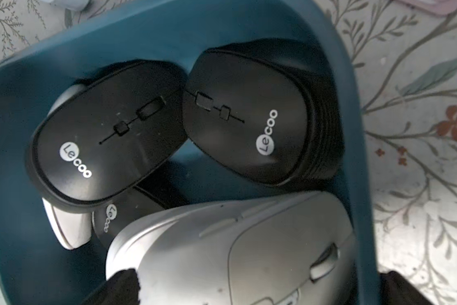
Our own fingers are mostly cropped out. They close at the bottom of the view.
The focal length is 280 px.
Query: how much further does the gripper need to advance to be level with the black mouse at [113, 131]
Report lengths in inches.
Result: Roughly 2.8 inches.
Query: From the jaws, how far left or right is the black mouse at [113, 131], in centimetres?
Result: Estimate: 8.1 centimetres left.
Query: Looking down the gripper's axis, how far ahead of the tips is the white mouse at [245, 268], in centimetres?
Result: Something like 0.9 centimetres.
